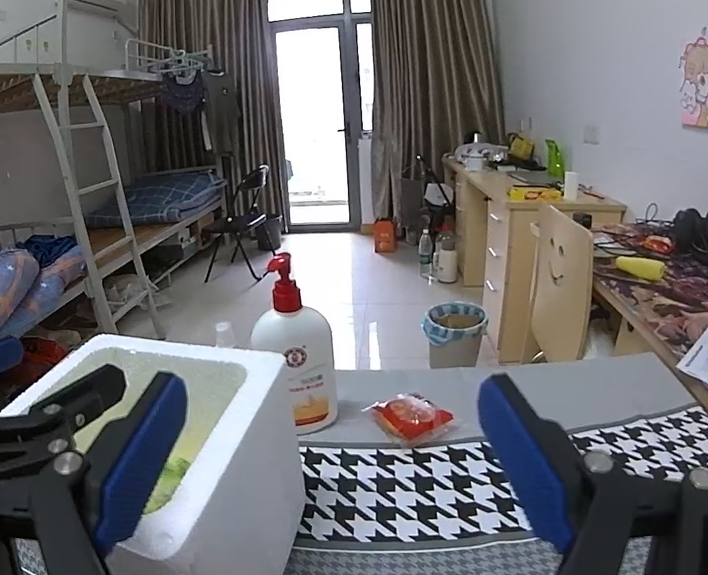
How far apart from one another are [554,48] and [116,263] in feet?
8.994

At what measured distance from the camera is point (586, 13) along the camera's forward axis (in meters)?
1.435

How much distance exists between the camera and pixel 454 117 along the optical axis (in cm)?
322.9

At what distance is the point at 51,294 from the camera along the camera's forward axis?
1.396 m

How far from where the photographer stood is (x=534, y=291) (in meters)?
1.201

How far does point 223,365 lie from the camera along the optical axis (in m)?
0.273

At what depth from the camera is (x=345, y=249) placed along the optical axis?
3.395 metres

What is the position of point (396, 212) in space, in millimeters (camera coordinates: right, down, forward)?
(356, -630, 3423)

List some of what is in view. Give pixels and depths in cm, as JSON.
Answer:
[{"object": "black-and-white houndstooth cloth", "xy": [418, 493], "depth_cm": 34.3}, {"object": "small red crinkly packet", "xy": [412, 415], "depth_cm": 41.1}]

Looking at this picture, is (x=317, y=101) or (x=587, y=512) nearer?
(x=587, y=512)

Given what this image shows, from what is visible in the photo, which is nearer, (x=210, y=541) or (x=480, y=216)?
(x=210, y=541)

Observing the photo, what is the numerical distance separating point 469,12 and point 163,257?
128.51 inches

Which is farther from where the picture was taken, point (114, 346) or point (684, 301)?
point (684, 301)

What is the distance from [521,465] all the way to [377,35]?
366.8 centimetres

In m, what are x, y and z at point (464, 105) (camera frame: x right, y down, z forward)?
(0.960, -1.544, 3.203)

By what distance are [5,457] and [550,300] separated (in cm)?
111.3

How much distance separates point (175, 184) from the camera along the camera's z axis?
10.258 feet

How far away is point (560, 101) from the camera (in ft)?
6.562
